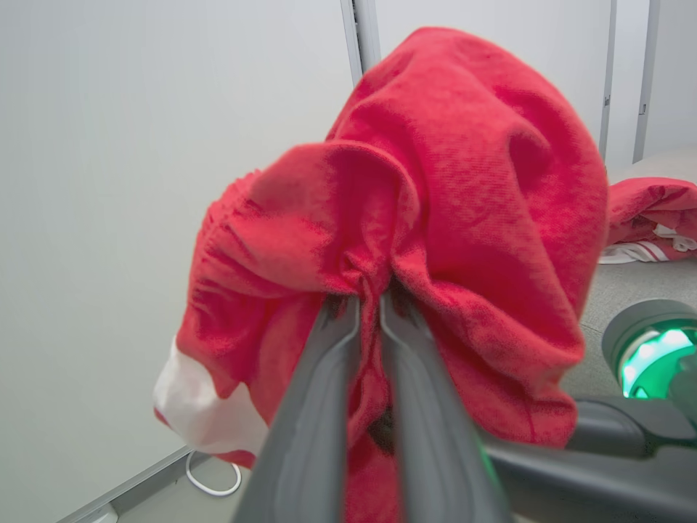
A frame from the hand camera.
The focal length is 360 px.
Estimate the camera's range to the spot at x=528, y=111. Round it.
~9 cm
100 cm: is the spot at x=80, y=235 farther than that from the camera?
no
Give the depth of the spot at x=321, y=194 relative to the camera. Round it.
~9 cm
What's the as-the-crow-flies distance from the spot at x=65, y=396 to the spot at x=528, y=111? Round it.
~74 cm
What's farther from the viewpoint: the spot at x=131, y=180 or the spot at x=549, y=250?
the spot at x=131, y=180
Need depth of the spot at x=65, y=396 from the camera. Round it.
~58 cm
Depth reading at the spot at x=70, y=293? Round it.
~55 cm
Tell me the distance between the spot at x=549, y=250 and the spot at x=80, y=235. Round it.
~62 cm
